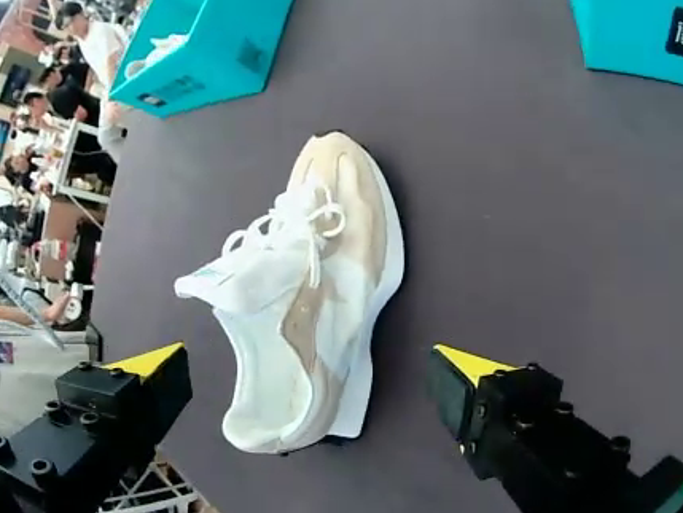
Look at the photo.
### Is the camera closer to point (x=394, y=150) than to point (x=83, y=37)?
Yes.

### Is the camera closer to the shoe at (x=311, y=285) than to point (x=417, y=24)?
Yes.

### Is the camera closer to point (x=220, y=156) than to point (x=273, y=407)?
No.

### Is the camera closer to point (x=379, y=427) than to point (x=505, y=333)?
No.

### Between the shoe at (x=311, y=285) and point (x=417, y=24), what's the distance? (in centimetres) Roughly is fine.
31

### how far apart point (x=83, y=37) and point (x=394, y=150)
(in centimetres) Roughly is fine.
247

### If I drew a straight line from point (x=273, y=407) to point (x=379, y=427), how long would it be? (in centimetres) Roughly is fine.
10

